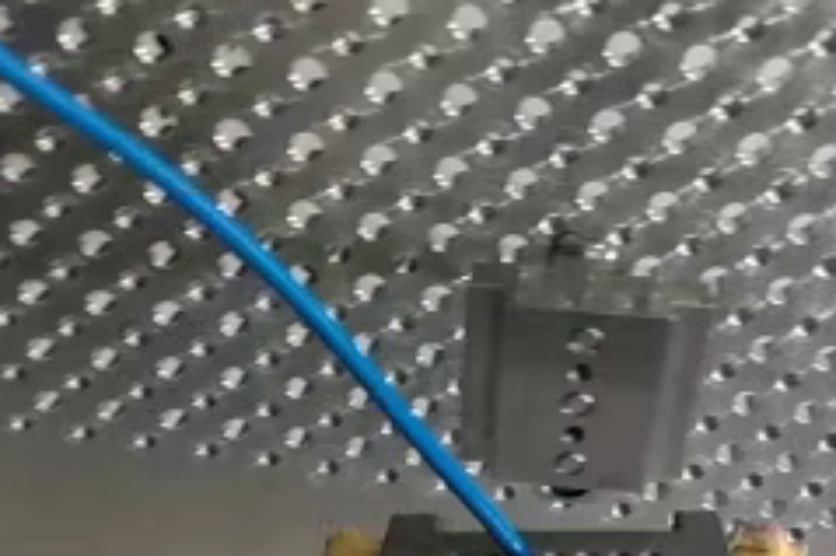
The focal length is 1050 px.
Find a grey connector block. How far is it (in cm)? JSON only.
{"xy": [585, 337], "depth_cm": 18.9}
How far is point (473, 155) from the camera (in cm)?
28.9
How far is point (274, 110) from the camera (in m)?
0.284
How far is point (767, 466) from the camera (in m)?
0.347
